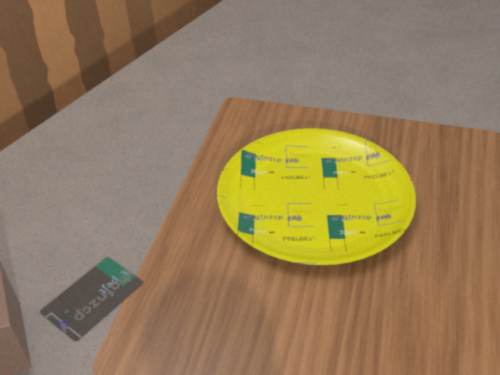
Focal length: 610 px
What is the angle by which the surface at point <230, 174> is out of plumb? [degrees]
62

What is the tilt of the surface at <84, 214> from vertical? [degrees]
90

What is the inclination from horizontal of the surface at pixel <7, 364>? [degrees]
90

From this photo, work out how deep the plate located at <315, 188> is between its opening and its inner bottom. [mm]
12

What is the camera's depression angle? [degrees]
43

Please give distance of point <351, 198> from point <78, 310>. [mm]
308

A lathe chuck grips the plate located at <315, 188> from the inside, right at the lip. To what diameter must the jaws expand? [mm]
206

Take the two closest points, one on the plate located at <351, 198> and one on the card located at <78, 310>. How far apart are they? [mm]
103

